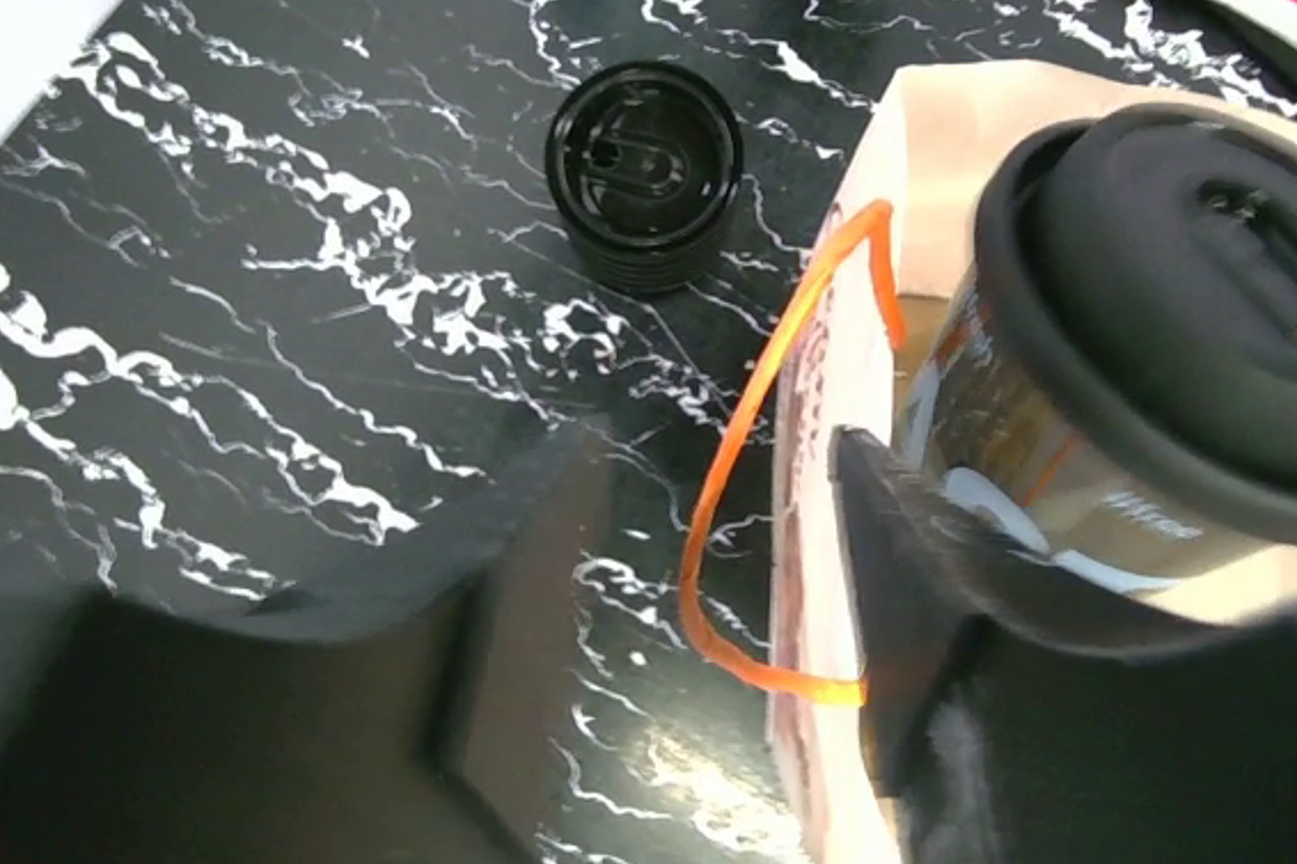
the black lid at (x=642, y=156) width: 0.085 m
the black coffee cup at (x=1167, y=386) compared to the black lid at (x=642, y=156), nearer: The black coffee cup
